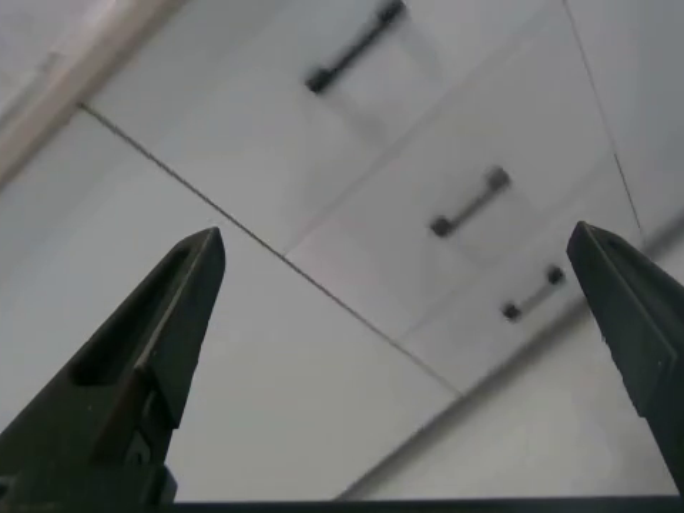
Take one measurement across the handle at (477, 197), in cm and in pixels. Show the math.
Physical size ~ 10.6 cm
Edge pixels: (435, 234), (506, 173)
Size in pixels = sqrt((506 - 435)**2 + (234 - 173)**2) = 94 px
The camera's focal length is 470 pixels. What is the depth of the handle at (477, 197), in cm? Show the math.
Depth = focal length * physical size / size in pixels = 470 * 10.6 / 94 = 53.0 cm
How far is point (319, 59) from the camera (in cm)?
39.2
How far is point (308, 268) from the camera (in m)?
0.500
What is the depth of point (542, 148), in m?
0.533
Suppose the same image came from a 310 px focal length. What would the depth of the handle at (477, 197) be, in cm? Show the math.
Depth = focal length * physical size / size in pixels = 310 * 10.6 / 94 = 35.0 cm
